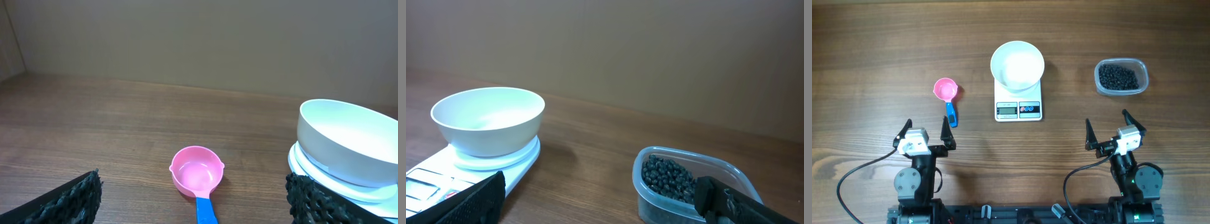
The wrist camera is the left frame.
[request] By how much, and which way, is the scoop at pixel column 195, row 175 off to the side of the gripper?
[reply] left 0.5 cm
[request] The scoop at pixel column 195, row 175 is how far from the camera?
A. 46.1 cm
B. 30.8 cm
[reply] B
